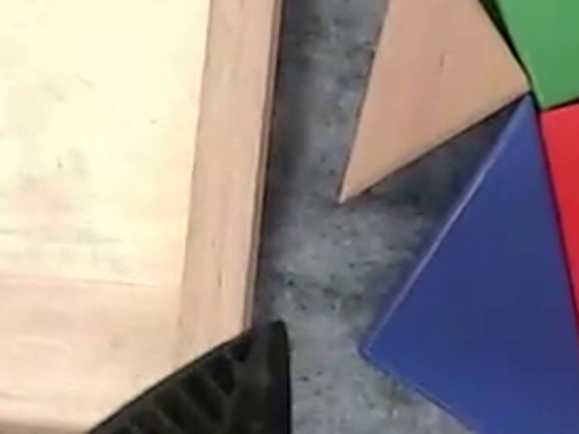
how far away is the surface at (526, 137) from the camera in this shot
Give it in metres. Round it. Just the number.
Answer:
0.15
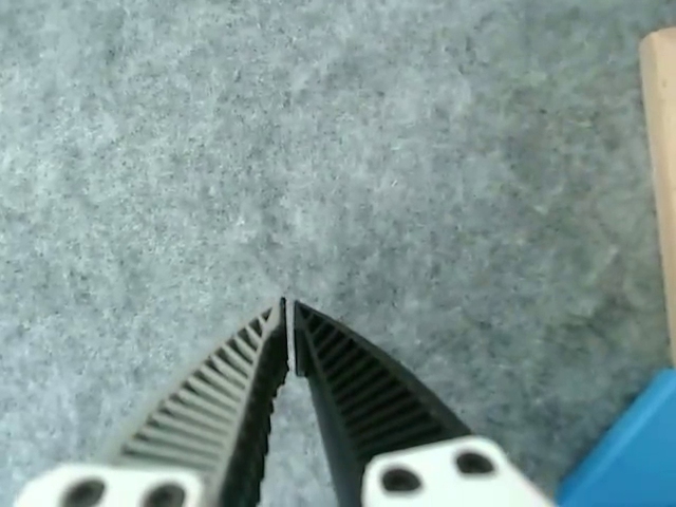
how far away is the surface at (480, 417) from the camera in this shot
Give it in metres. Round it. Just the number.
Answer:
0.14
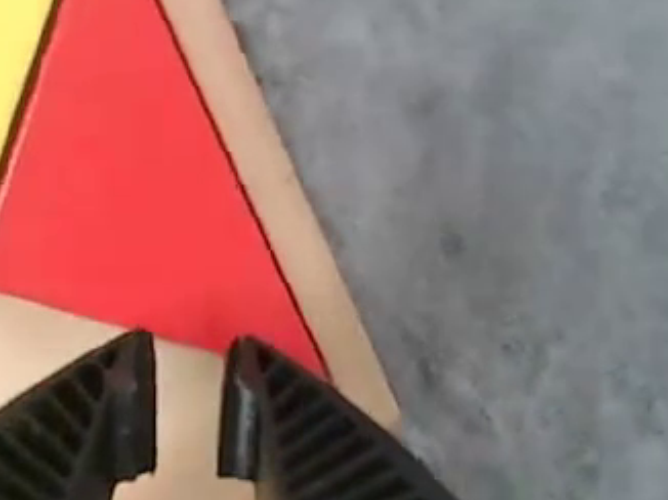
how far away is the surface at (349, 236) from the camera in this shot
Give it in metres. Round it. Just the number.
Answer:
0.19
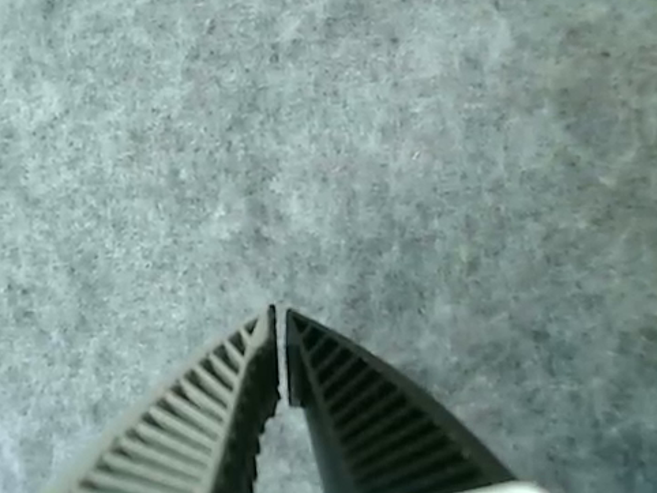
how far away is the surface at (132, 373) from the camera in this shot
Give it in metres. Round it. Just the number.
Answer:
0.17
